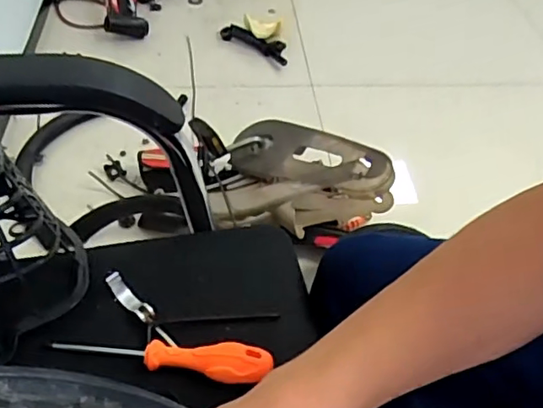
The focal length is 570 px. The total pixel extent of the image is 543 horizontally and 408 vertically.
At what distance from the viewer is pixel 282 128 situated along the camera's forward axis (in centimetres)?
114.8

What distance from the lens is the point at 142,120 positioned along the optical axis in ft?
1.553

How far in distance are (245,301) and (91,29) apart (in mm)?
1366

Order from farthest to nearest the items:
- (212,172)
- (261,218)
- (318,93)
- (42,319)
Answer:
(318,93) > (212,172) > (261,218) > (42,319)

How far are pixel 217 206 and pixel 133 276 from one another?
580 millimetres

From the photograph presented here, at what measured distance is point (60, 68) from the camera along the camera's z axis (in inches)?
17.39

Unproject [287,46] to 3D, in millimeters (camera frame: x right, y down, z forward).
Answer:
(49, -468, 1689)

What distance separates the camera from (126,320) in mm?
509

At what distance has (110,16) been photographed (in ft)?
5.274

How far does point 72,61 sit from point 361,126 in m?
1.332

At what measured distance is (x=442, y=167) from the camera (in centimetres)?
177.9

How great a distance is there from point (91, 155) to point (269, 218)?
471mm

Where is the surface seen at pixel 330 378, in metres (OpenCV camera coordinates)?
(0.029, 0.086, 0.279)

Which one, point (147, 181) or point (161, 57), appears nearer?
point (147, 181)

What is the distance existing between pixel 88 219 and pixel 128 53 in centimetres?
69.2

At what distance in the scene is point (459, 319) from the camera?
11.61 inches

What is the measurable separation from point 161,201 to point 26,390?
71.7 cm

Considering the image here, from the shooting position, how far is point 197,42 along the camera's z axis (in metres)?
1.647

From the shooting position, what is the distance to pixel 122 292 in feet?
1.719

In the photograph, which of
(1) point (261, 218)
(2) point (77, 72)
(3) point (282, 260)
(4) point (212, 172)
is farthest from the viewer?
(4) point (212, 172)

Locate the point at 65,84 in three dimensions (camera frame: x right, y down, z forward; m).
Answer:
(-0.157, -0.091, 0.432)

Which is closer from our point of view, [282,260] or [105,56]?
[282,260]

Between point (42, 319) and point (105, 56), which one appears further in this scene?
point (105, 56)
